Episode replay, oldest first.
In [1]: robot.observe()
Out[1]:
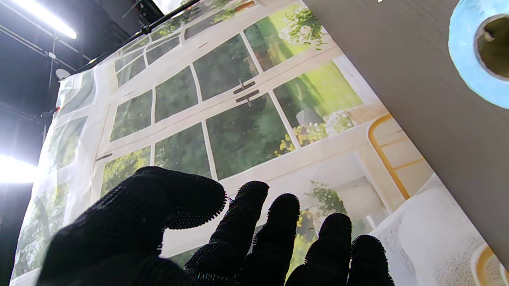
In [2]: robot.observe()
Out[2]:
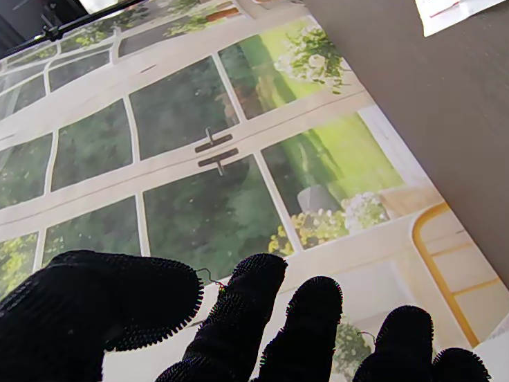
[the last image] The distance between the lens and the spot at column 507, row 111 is 32 cm.
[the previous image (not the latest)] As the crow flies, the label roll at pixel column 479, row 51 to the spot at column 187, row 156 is 56 cm.
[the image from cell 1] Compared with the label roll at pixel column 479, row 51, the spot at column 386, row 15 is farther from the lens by 18 cm.
